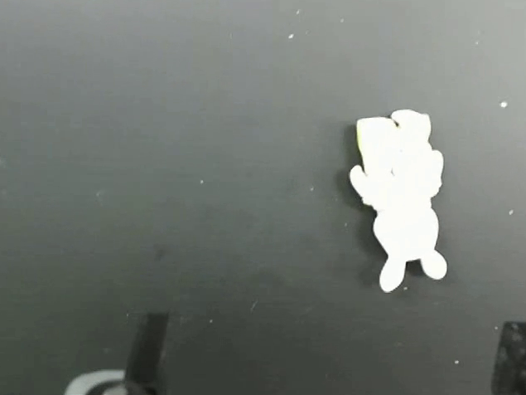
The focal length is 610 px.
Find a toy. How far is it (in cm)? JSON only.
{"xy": [403, 198], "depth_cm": 32.6}
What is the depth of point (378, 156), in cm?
32.6
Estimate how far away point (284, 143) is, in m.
0.354
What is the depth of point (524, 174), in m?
0.340
